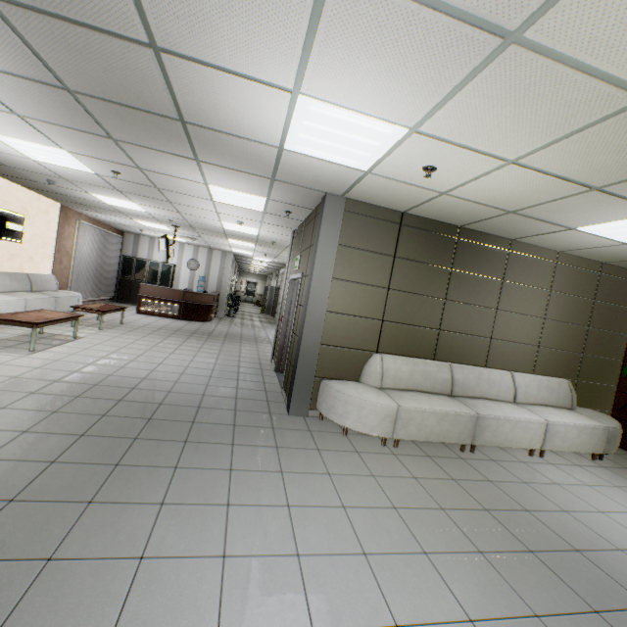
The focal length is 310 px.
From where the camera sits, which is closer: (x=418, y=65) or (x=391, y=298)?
(x=418, y=65)

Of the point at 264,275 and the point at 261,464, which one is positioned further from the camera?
the point at 264,275

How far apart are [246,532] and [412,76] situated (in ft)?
11.0

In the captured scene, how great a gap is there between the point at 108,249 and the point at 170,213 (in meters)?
7.05

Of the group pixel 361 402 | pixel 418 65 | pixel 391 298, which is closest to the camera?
pixel 418 65

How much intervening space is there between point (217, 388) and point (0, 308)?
5.43 m

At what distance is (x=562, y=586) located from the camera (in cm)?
231

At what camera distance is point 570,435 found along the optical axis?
4.72 m

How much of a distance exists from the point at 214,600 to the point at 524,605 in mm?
2016

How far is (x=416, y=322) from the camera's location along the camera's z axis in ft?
16.4

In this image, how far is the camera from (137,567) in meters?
1.89

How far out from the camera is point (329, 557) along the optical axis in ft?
7.22

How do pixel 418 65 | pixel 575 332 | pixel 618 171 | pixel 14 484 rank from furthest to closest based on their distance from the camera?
1. pixel 575 332
2. pixel 618 171
3. pixel 14 484
4. pixel 418 65

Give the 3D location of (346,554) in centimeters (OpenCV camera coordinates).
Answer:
(24, 173, 226)

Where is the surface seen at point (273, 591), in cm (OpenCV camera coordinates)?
(-24, 167, 189)

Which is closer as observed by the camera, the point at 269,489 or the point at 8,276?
the point at 269,489

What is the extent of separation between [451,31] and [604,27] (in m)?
0.70

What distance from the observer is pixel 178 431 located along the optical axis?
3605 millimetres

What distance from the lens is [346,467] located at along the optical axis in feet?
11.3

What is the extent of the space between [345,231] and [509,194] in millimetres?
2058

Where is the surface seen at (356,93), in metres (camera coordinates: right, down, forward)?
(0.31, -1.60, 2.28)

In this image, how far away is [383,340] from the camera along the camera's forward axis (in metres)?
4.89

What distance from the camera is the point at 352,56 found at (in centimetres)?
194
